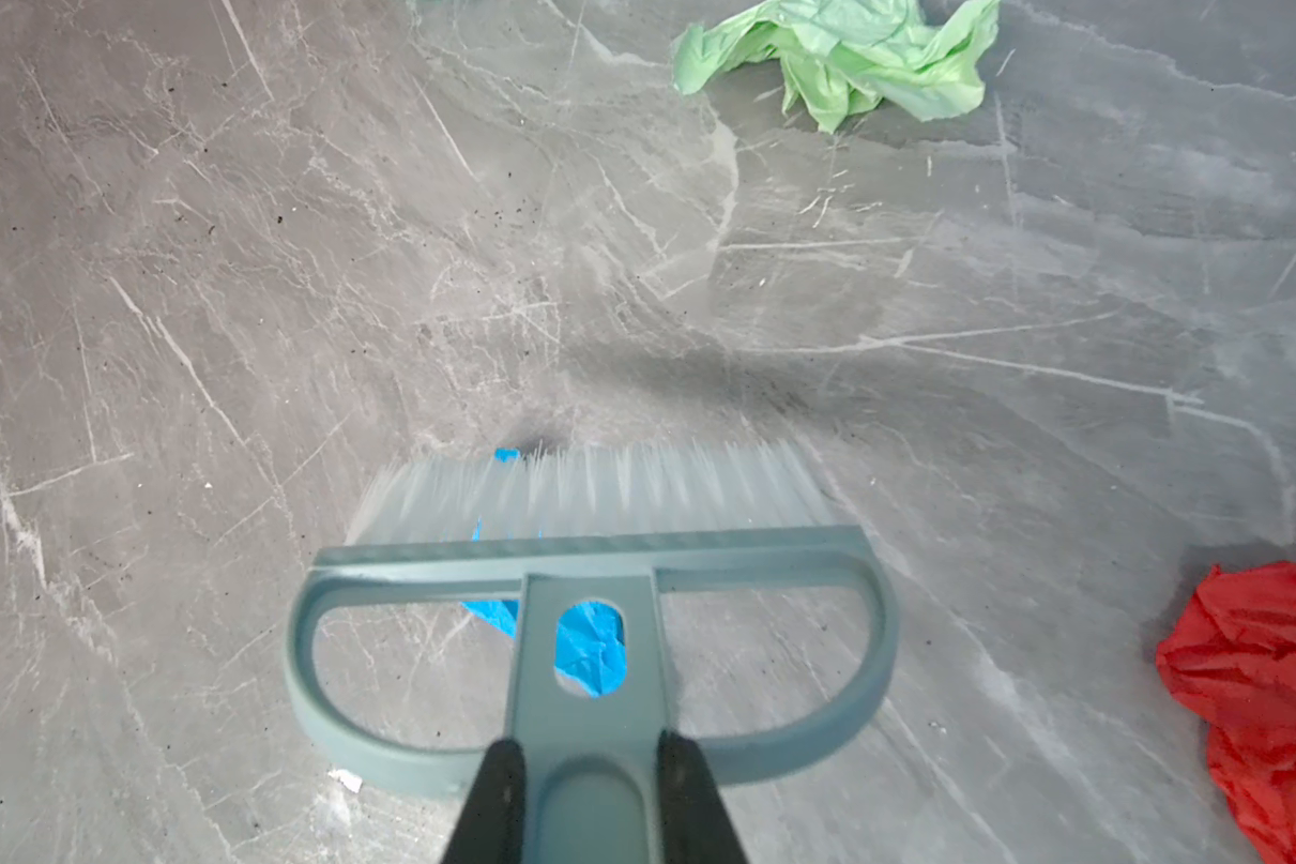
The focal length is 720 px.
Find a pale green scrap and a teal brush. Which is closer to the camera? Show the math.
Pale green scrap: at (843, 50), depth ~ 24.0 cm
Teal brush: at (592, 564), depth ~ 12.0 cm
Comparison: 12.0 < 24.0
Answer: teal brush
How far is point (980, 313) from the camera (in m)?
0.244
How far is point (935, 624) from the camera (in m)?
0.222
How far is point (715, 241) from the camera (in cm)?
27.7
